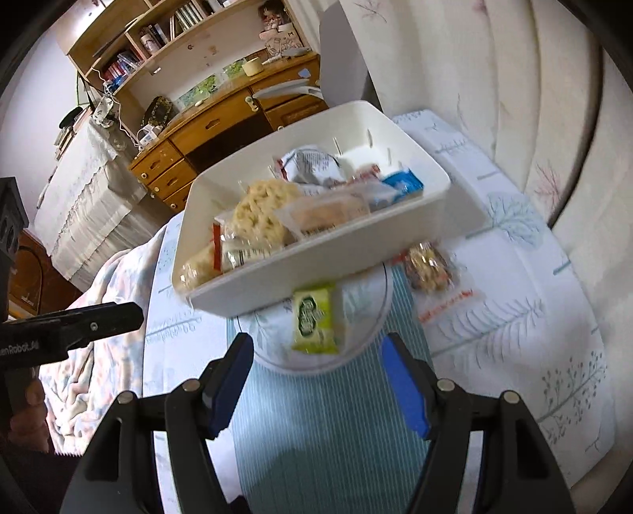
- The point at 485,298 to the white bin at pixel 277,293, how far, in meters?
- approximately 0.224m
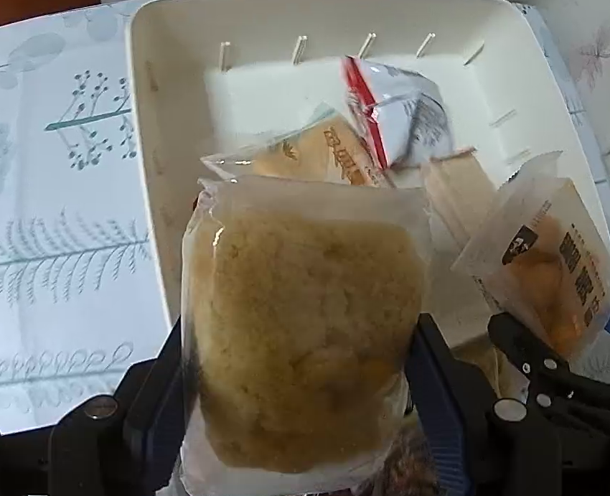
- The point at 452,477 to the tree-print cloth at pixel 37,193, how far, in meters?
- approximately 0.312m
